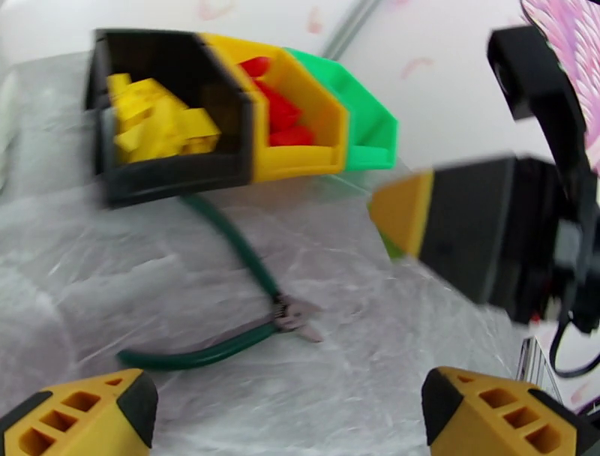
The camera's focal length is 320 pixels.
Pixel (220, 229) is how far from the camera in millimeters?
241mm
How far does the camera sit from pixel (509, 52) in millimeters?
100mm
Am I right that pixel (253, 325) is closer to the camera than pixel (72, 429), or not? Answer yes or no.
No
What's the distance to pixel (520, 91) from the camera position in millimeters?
104mm
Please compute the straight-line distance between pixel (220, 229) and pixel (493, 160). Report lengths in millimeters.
196mm
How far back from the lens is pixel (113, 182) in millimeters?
173mm
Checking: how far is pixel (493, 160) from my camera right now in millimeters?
98mm
